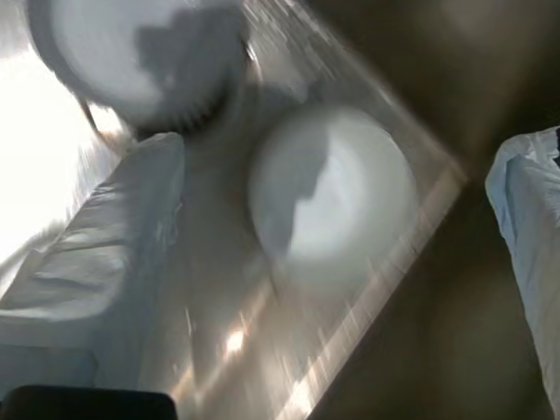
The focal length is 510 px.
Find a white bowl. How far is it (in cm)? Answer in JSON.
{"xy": [331, 176], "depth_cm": 38.1}
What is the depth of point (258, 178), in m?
0.356
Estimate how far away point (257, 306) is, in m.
0.377
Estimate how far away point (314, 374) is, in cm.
40.1
